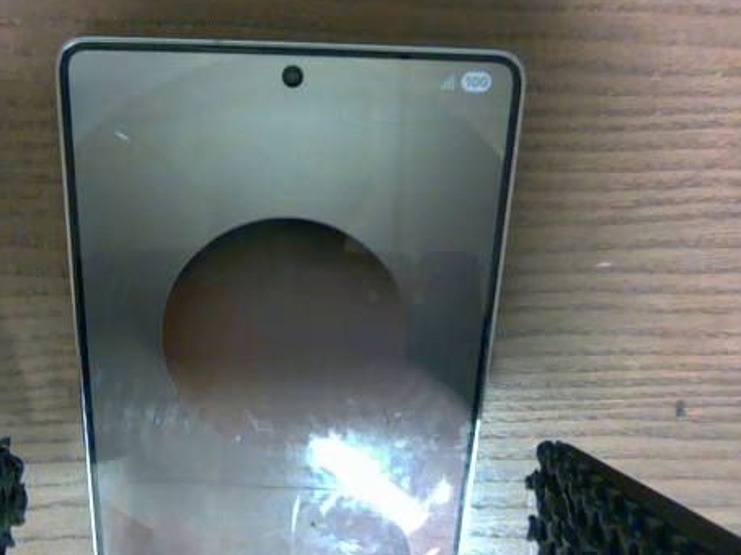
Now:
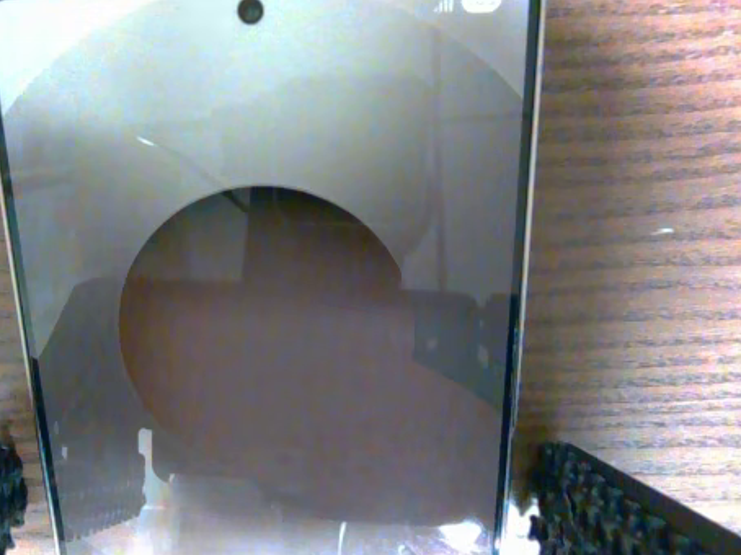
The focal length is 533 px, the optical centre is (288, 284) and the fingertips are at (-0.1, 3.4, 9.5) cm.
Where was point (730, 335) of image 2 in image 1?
[648, 348]
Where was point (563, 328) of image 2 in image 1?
[521, 339]
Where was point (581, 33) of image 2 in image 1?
[549, 105]
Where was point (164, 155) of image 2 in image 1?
[213, 186]
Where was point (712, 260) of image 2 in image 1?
[638, 289]
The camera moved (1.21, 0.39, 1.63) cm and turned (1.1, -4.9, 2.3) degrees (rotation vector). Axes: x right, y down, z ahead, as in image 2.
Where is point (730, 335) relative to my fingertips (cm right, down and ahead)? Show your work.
Match in image 1: (648, 348)
Lens distortion: small
Without the rotation = (648, 348) rotated by (-1.1, 4.9, -2.3) degrees = (722, 347)
Shift in y = 347 - 335 = 12 px
Pixels from centre = 347 - 284 = 63 px
Depth = (focal length * move down - pixels from centre * move ahead) / shift = (533 * 0.39 - 63 * 1.63) / 12 = (207.87 - 102.69) / 12 = 105.18 / 12 = 8.8 cm
Right of the camera = (x - centre x) * depth / focal length = (730 - 288) * 8.8 / 533 = 7.3 cm
Down from the camera = (y - centre y) * depth / focal length = (335 - 284) * 8.8 / 533 = 0.8 cm
Offset = (right, down, depth) - fingertips = (7.3, 0.8, 8.8) - (-0.1, 3.4, 9.5) = (7.4, -2.6, -0.7) cm
Would the fingertips close on that exact spot? no
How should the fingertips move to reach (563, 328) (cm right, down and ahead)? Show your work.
Match in image 1: (521, 339)
Lens distortion: small
Without the rotation = (521, 339) rotated by (-1.1, 4.9, -2.3) degrees = (580, 341)
Shift in x = 580 - 563 = 17 px
Pixels from centre = 580 - 288 = 292 px
Depth = (focal length * move right - pixels from centre * move ahead) / shift = (533 * 1.21 - 292 * 1.63) / 17 = (644.93 - 475.96) / 17 = 168.97 / 17 = 9.9 cm
Right of the camera = (x - centre x) * depth / focal length = (563 - 288) * 9.9 / 533 = 5.1 cm
Down from the camera = (y - centre y) * depth / focal length = (328 - 284) * 9.9 / 533 = 0.8 cm
Offset = (right, down, depth) - fingertips = (5.1, 0.8, 9.9) - (-0.1, 3.4, 9.5) = (5.2, -2.6, 0.4) cm
Would the fingertips close on that exact spot? no
